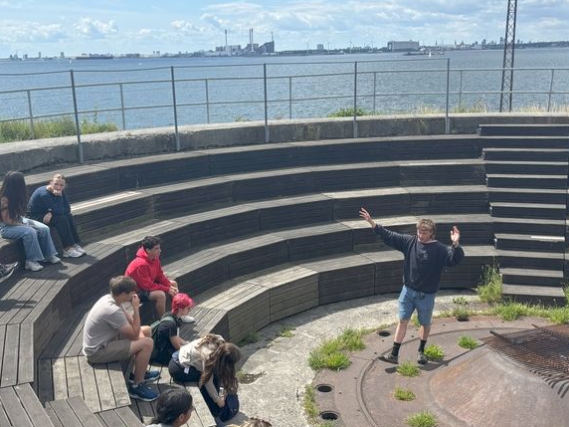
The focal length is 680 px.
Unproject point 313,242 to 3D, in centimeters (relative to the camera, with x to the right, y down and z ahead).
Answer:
(50, 50, 1165)

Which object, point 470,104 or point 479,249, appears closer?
point 479,249

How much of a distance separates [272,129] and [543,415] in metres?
9.37

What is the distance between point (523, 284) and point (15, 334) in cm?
797

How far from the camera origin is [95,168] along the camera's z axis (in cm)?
1210

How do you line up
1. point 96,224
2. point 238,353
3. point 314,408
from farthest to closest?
1. point 96,224
2. point 314,408
3. point 238,353

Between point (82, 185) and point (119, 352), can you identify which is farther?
point (82, 185)

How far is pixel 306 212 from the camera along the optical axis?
1242cm

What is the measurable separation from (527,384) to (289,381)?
2.76 m

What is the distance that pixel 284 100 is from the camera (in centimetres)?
1493

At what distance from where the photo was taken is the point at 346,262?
11.3 m

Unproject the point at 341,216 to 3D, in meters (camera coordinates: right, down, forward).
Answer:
(1.05, 0.06, 12.62)

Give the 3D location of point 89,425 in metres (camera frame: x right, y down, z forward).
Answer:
(-1.69, 1.83, 5.68)

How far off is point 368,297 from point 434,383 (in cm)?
335

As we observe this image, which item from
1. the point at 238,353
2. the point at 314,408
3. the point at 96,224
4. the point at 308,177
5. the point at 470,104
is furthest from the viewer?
the point at 470,104

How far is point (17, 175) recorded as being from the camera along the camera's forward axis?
29.6 ft

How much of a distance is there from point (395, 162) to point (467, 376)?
701cm

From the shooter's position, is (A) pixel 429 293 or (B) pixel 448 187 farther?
(B) pixel 448 187

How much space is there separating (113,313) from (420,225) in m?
3.94

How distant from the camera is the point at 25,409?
549cm

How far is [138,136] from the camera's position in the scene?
13.5 metres

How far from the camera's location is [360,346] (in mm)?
9218

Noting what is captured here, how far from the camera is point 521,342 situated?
26.7 ft
